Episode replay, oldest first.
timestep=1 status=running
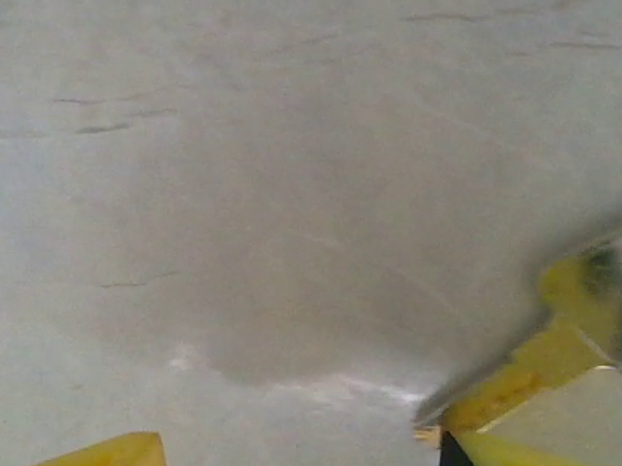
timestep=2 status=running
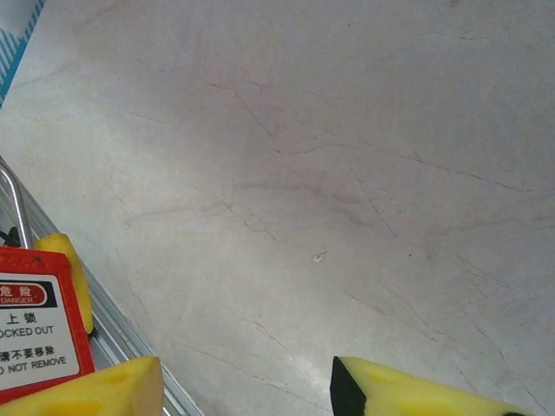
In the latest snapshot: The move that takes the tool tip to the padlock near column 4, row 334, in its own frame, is 2.3 inches left, 0.4 inches up and 0.1 inches forward.
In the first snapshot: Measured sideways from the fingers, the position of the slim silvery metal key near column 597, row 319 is 1.6 inches right.
